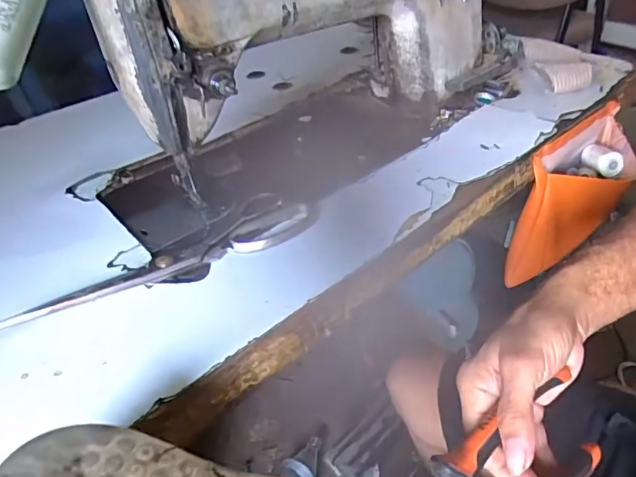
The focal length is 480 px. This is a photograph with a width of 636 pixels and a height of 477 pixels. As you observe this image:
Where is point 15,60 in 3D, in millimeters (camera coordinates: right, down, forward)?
(-184, -111, 330)

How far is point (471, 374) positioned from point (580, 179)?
13.03 inches

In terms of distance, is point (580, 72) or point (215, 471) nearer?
point (215, 471)

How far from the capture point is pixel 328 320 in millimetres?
392

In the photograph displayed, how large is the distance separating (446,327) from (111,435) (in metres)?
0.394

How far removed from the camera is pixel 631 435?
42.9 cm

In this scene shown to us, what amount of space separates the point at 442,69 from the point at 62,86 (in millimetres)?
1272

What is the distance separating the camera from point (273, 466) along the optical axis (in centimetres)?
109.0

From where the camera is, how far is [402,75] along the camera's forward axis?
0.566 m

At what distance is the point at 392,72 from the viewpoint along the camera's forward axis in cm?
57.7

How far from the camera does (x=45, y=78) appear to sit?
144.6cm

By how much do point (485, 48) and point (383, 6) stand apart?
217 millimetres

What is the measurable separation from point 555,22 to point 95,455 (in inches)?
78.72

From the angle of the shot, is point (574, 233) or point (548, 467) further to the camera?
point (574, 233)

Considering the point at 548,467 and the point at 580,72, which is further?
the point at 580,72

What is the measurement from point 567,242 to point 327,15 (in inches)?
16.11

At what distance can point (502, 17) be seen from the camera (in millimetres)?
1500

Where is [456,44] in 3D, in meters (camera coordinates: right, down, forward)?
(0.169, -0.236, 0.561)

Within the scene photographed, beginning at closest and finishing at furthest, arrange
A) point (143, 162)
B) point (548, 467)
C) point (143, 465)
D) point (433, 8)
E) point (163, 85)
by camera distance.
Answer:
point (143, 465), point (548, 467), point (163, 85), point (433, 8), point (143, 162)

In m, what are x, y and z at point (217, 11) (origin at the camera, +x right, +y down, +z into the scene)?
(-0.076, -0.177, 0.388)

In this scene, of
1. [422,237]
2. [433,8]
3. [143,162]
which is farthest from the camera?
[143,162]

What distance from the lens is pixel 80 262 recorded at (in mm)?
448

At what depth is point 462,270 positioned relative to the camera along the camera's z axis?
56.4cm
